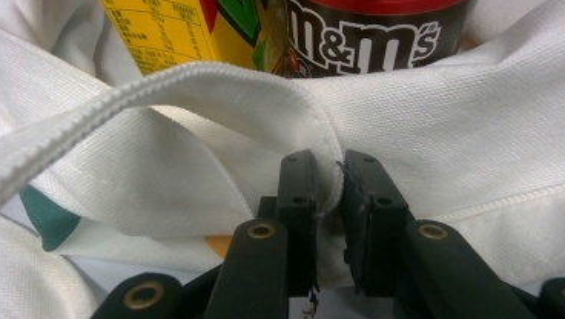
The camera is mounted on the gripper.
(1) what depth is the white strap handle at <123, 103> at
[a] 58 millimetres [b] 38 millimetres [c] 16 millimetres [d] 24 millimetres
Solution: [a]
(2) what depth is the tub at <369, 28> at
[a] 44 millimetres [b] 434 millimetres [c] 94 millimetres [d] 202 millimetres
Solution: [c]
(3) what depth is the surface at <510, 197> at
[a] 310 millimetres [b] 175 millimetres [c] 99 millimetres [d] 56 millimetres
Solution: [c]
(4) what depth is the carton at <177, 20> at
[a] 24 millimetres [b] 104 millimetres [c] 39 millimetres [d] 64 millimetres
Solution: [b]
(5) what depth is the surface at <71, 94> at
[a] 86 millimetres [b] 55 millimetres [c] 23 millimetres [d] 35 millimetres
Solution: [a]
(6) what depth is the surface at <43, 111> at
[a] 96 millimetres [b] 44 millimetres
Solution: [a]
